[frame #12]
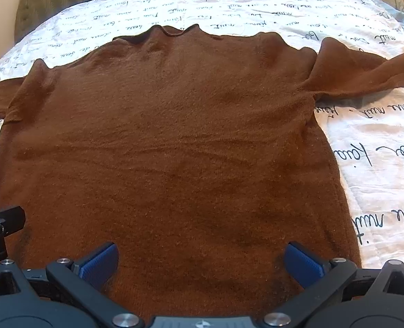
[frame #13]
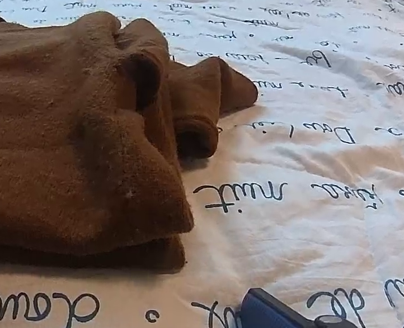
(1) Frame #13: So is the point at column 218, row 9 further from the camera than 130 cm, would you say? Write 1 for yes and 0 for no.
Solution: 0
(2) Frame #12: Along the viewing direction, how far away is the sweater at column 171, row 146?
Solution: 21.7 cm.
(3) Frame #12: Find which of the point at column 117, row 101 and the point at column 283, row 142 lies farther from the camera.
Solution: The point at column 117, row 101 is farther.
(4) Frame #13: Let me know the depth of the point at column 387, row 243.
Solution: I'd say 17.7 cm.
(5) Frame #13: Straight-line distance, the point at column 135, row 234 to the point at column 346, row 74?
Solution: roughly 28.0 cm
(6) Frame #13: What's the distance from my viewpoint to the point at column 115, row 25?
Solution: Approximately 23.7 cm.
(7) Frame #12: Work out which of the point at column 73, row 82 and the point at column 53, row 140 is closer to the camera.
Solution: The point at column 53, row 140 is in front.
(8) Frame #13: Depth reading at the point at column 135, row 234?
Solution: 13.4 cm or so.
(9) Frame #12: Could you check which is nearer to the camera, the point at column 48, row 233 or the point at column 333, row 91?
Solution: Closer: the point at column 48, row 233
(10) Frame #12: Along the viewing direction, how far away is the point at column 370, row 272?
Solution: It's 7.6 cm away.
